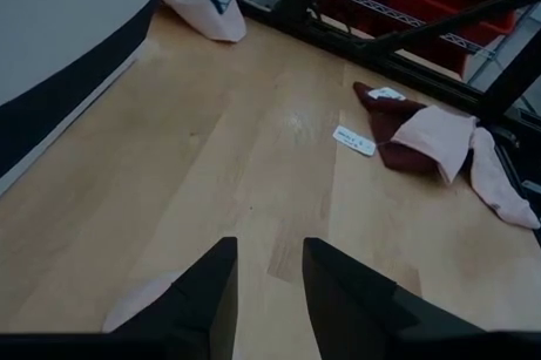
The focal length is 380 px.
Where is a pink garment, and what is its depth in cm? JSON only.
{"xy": [439, 134], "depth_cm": 43.5}
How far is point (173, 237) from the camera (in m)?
0.268
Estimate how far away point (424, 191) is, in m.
0.410
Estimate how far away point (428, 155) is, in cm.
41.2
